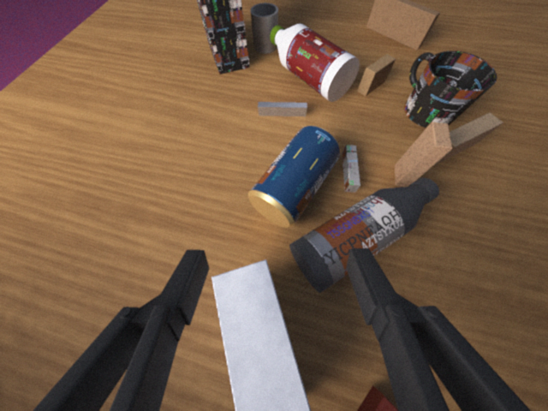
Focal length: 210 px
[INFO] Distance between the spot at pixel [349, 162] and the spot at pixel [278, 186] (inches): 5 inches
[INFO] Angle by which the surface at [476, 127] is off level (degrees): 0°
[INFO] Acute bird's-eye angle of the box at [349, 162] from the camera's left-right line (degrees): 85°
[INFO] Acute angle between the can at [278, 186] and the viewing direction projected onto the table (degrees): 37°
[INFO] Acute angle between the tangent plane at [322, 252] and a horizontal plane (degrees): 3°
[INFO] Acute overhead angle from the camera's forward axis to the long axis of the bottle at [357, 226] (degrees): 62°
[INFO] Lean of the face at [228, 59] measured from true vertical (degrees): 0°
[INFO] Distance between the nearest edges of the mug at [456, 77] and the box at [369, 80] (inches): 1 inch
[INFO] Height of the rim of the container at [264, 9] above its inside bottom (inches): 2 inches
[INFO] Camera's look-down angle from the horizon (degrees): 65°
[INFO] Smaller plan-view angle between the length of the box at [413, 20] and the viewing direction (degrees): 41°
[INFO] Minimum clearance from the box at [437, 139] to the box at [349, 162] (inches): 2 inches
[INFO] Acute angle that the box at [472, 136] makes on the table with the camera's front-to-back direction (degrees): 65°
